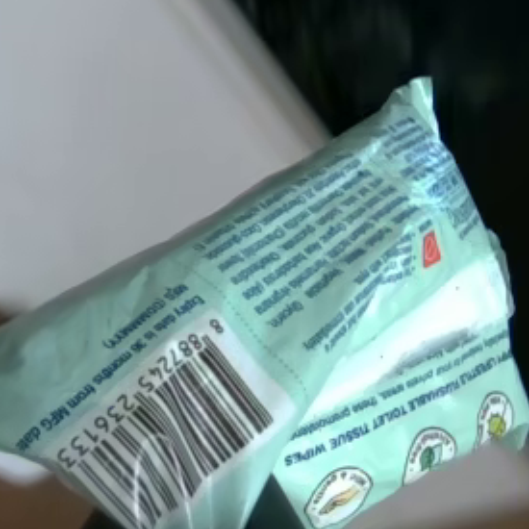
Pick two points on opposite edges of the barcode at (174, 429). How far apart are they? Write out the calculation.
Physical size: about 2.1 cm
Edges: (101, 500), (237, 371)
Size in the image = sqrt((237 - 101)^2 + (500 - 371)^2) = 187 px
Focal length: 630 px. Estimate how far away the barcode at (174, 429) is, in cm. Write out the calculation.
Distance = focal length * physical size / size in the image = 630 * 2.1 / 187 = 7.1 cm
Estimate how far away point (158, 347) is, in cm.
7.7
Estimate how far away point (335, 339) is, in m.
0.083
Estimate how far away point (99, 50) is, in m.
0.459
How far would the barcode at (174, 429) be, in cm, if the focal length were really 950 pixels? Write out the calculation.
Distance = focal length * physical size / size in the image = 950 * 2.1 / 187 = 10.7 cm
